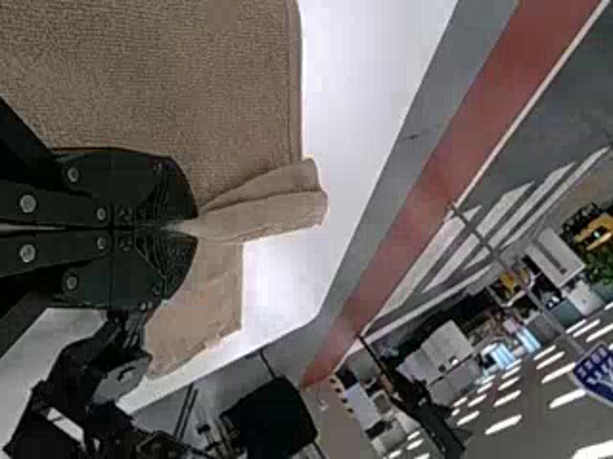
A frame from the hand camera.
camera-to-point at (x=600, y=127) distance: 4.47 m
range to the point at (x=167, y=310): 0.57 m
farther from lens, the point at (x=472, y=48) or the point at (x=387, y=295): The point at (x=387, y=295)
depth of the point at (x=267, y=134): 0.41 m
